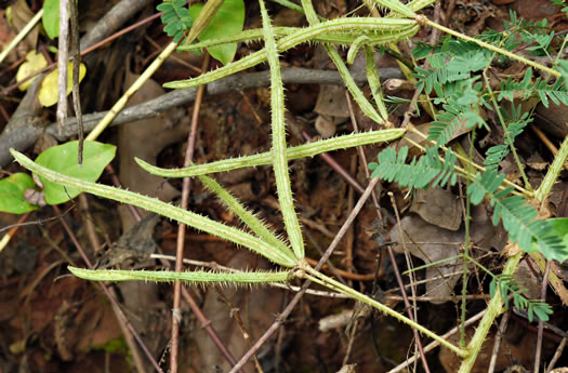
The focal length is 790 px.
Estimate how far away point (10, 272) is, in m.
0.40
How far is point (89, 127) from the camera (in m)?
0.32
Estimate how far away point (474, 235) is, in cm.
28.6
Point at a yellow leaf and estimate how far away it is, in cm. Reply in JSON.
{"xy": [52, 84], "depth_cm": 33.2}
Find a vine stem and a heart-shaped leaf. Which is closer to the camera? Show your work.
Vine stem: pixel (381, 307), depth ~ 23.7 cm
Heart-shaped leaf: pixel (73, 168), depth ~ 29.8 cm
Compare the depths: 23.7 < 29.8
Closer to the camera: vine stem
